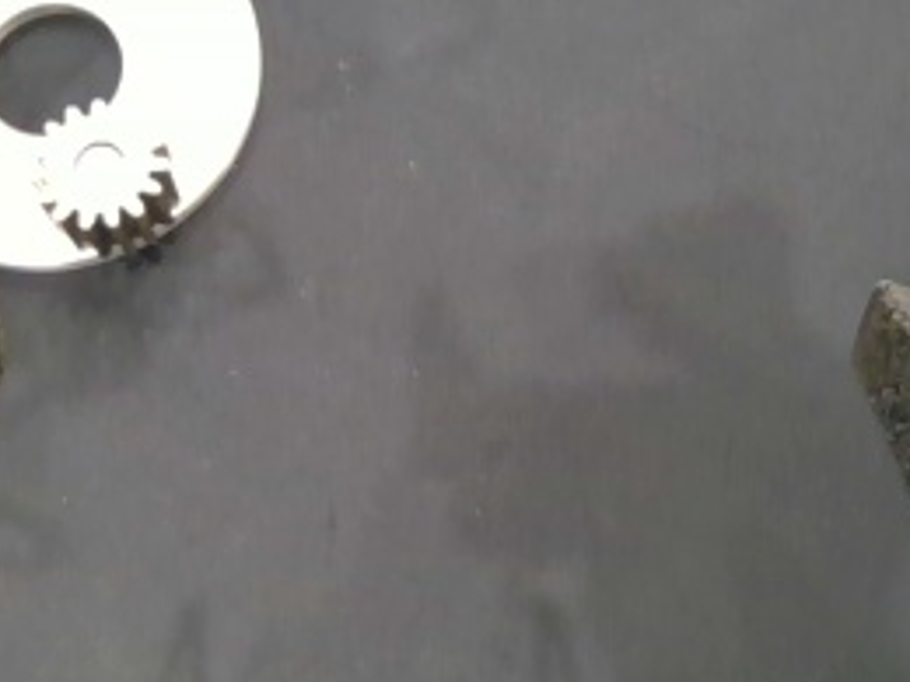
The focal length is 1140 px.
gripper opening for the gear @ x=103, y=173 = 47 mm.
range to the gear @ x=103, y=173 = 353 mm.
